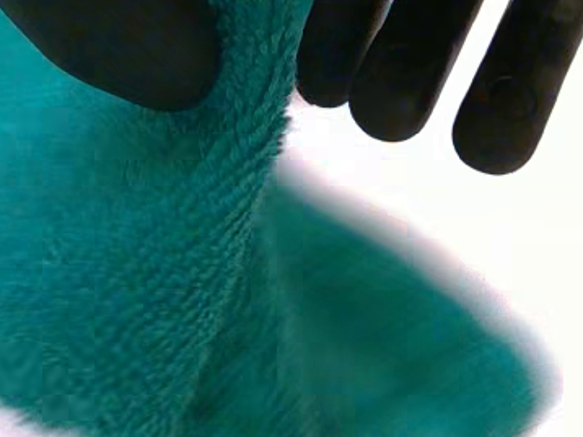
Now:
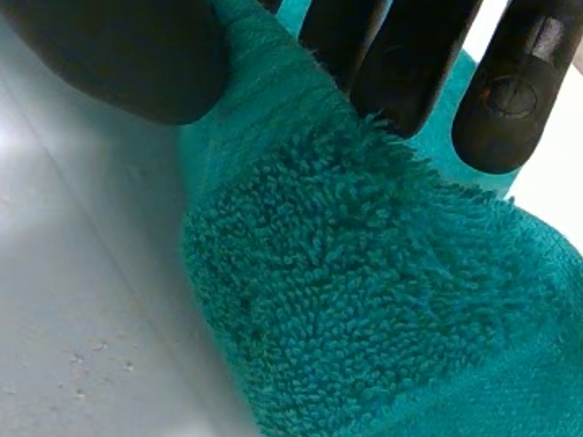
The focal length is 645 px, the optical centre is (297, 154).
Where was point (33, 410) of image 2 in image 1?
out of view
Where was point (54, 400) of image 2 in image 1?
out of view
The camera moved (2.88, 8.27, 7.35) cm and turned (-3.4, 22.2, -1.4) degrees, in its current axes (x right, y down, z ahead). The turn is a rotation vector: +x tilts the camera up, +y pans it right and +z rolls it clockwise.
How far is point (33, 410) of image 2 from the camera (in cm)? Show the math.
In image 1: out of view, so can't triangulate
Depth by eye: about 13.3 cm
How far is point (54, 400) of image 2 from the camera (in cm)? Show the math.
In image 1: out of view, so can't triangulate
Depth by eye: about 13.6 cm
